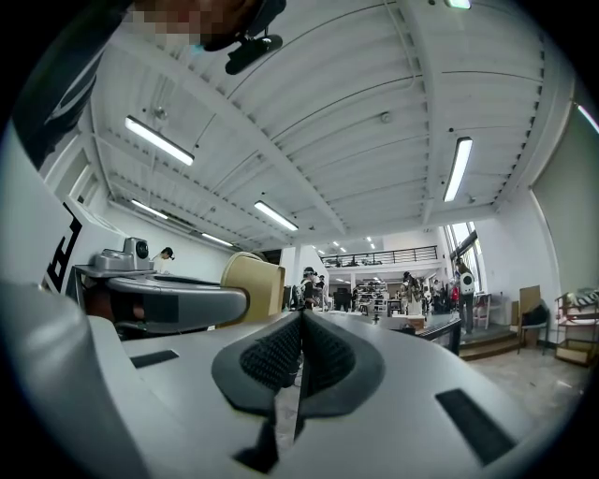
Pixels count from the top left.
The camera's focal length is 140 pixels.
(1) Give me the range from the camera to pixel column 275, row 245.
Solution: 4.93 m
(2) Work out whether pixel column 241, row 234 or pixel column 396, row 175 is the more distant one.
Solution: pixel column 241, row 234
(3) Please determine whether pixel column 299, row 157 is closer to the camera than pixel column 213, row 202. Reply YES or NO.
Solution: YES
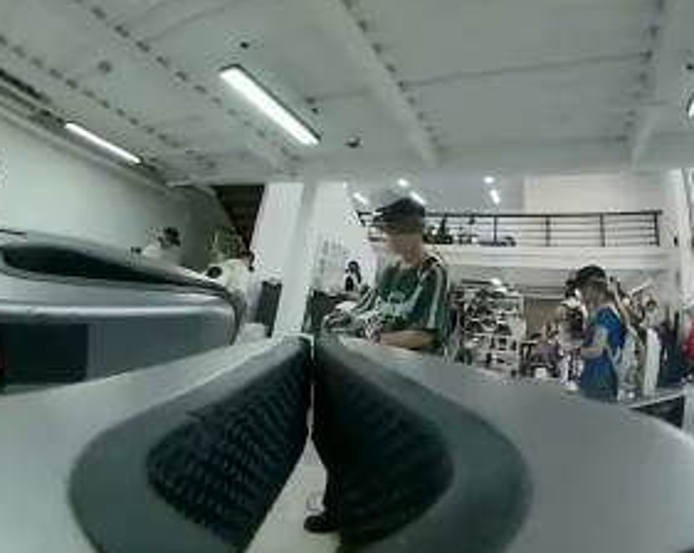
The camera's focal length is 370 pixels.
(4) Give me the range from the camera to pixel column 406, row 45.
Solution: 2.40 m
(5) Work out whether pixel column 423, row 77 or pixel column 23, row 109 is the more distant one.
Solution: pixel column 23, row 109
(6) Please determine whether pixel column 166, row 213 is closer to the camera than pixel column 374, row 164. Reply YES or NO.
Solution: NO
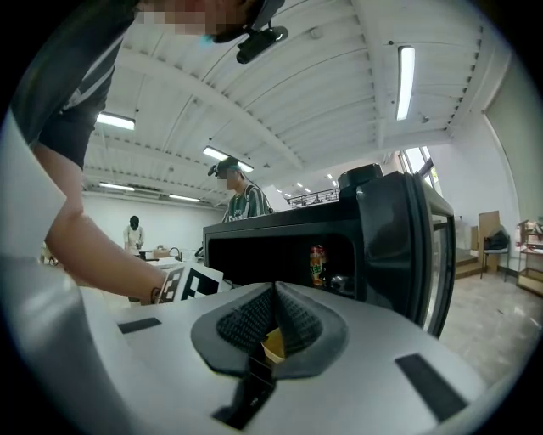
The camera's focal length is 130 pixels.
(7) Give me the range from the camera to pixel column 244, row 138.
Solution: 2.30 m
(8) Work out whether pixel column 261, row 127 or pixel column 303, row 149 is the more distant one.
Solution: pixel column 303, row 149
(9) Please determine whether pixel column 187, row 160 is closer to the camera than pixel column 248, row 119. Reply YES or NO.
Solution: NO
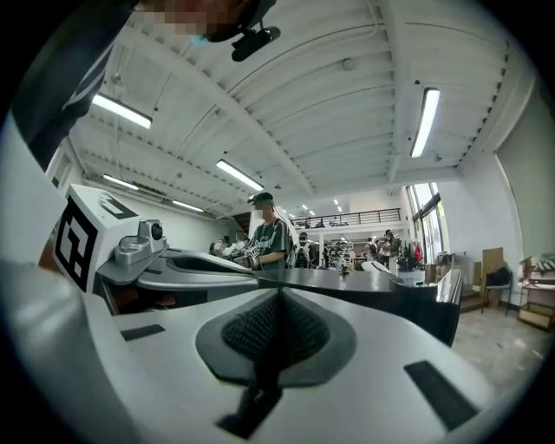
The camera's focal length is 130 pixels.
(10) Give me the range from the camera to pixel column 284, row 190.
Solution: 4.04 m
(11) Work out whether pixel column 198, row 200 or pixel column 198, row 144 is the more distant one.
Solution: pixel column 198, row 200
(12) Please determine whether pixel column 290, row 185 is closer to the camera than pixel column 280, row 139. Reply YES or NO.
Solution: NO
